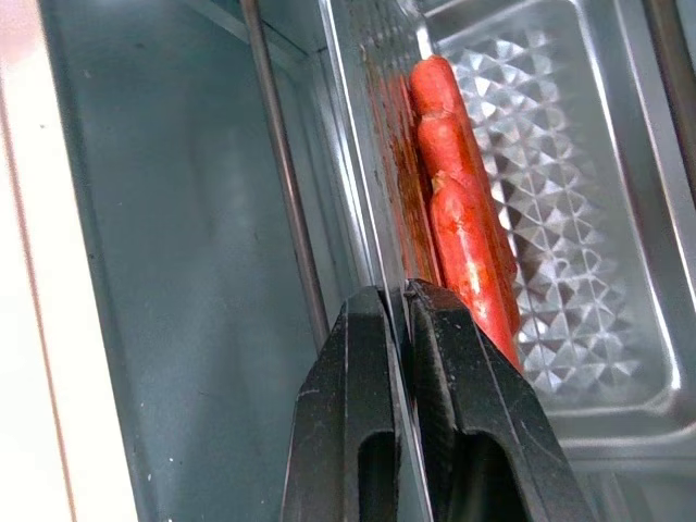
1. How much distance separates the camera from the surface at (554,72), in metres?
It's 0.232 metres away.
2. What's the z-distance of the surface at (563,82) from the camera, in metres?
Depth: 0.231 metres.
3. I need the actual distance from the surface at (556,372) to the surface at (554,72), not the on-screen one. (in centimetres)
Around 16.4 centimetres.
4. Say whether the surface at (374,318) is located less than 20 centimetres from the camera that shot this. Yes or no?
Yes
